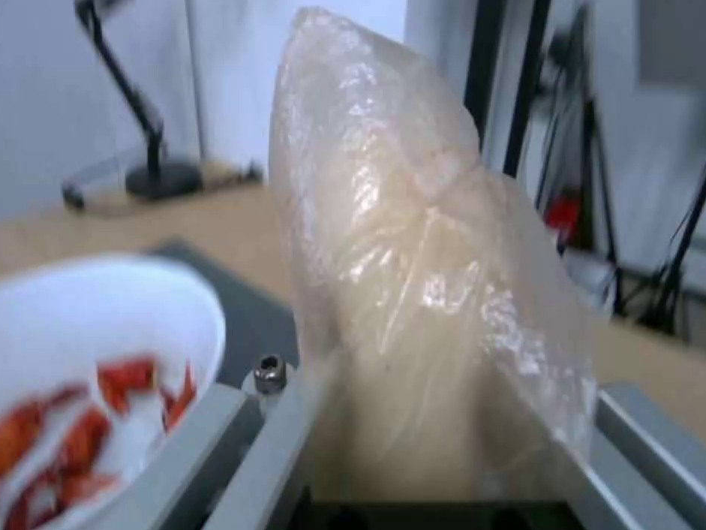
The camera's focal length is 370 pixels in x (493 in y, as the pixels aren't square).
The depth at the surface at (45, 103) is 901 millimeters.
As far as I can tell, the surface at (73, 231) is 597 millimeters from the camera.
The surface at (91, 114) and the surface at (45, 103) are 103 millimeters apart.
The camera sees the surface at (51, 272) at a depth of 326 millimeters.
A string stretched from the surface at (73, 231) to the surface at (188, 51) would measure 400 millimeters.
